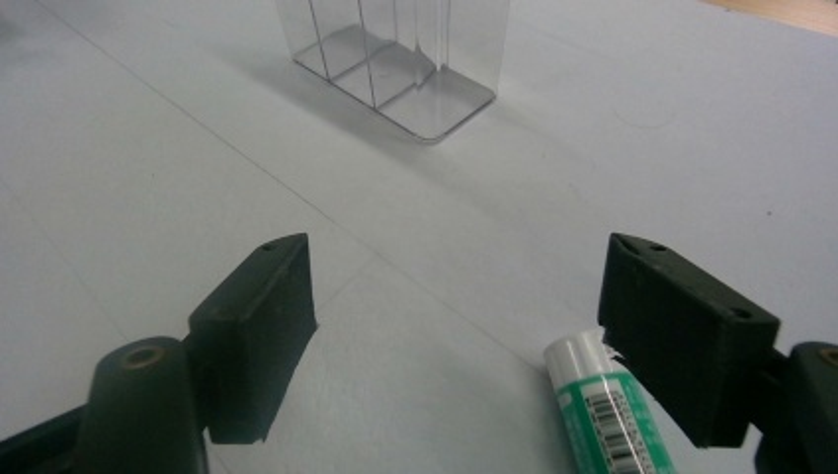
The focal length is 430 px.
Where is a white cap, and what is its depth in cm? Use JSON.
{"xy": [578, 356], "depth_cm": 13.3}
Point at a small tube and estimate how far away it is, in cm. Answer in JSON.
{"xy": [617, 447], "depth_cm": 11.8}
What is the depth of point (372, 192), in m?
0.210
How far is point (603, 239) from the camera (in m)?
0.189
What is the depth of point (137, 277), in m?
0.186
